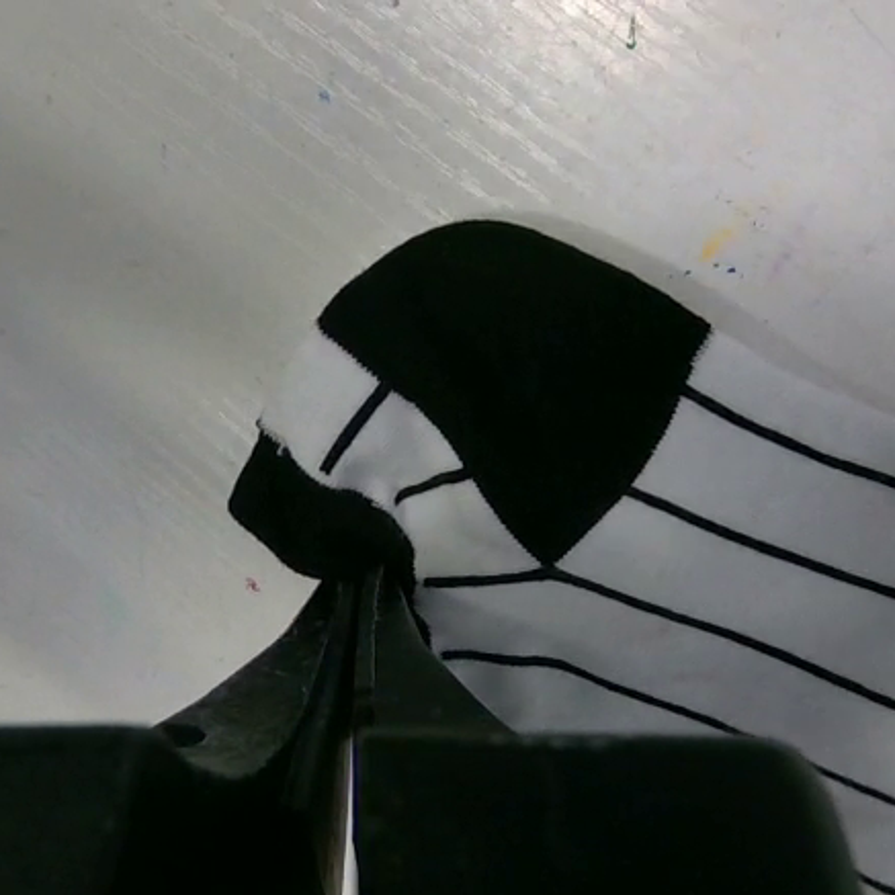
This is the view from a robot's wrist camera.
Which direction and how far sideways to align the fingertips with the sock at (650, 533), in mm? Right 46 millimetres.
